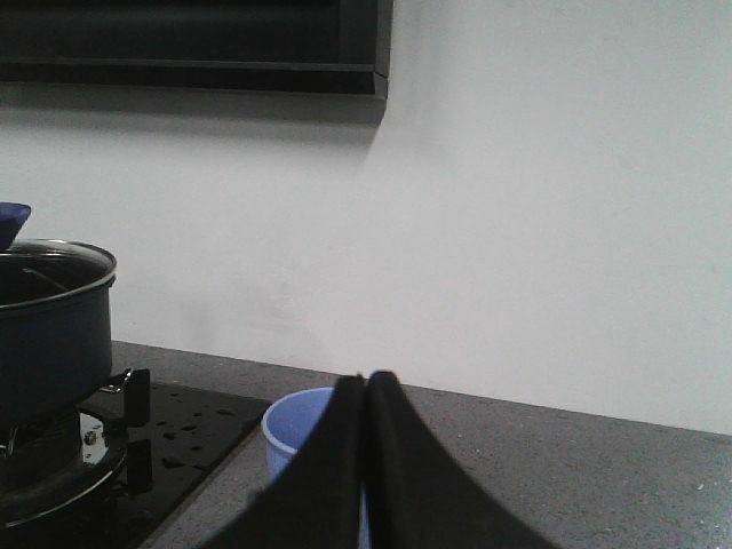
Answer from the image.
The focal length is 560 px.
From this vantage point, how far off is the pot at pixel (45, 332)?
Roughly 364 mm

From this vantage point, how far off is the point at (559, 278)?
Roughly 568 mm

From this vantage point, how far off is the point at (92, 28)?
Roughly 589 mm

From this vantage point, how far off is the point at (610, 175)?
Roughly 540 mm

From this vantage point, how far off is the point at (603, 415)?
Roughly 581 mm

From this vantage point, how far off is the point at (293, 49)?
Roughly 541 mm

